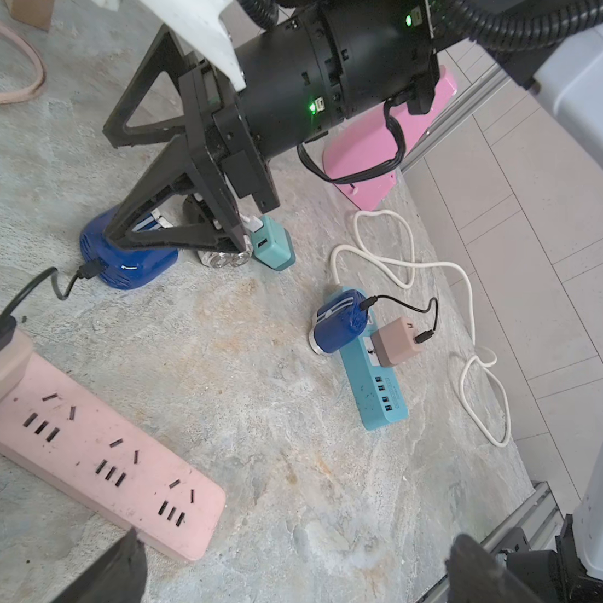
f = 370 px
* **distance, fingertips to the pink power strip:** 0.175 meters
